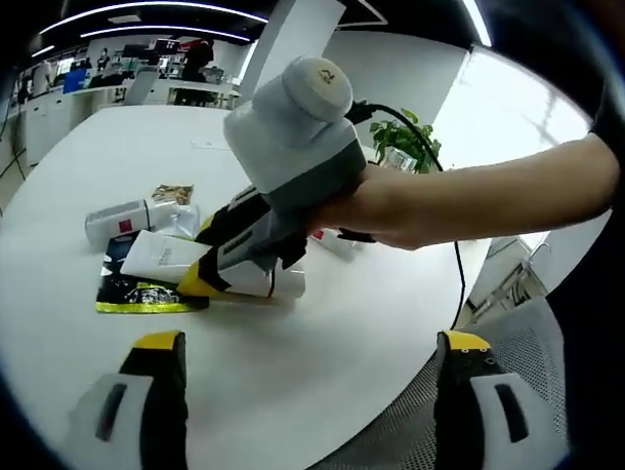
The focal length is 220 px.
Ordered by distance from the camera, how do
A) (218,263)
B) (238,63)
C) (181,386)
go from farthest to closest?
1. (238,63)
2. (218,263)
3. (181,386)

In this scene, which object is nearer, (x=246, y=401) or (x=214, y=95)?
(x=246, y=401)

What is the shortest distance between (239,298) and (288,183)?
138 millimetres

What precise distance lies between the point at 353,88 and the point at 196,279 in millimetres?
3448

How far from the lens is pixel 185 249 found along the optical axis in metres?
0.189

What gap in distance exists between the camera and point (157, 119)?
51.3 centimetres

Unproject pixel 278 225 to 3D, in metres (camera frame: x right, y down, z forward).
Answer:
(-0.021, -0.006, 0.131)

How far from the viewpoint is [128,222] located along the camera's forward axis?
0.174 m

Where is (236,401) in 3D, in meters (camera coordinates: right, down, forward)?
(-0.058, 0.127, 0.121)

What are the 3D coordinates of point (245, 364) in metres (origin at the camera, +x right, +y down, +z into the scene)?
(-0.056, 0.107, 0.150)

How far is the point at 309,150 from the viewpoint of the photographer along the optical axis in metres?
0.103

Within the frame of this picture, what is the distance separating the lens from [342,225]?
13.4 cm

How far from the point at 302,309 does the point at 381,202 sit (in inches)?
5.84

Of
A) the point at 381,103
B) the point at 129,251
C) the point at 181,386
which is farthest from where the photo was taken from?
the point at 381,103

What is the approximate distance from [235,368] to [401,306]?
0.768ft

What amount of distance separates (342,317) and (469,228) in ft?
0.549

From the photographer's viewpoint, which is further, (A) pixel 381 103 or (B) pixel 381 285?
(A) pixel 381 103

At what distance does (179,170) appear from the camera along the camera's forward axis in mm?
330

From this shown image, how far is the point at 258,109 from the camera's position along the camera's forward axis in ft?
0.283

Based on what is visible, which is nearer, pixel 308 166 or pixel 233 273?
pixel 308 166

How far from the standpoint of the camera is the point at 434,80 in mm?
1838

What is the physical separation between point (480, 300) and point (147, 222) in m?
2.610

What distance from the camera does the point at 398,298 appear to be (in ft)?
0.960
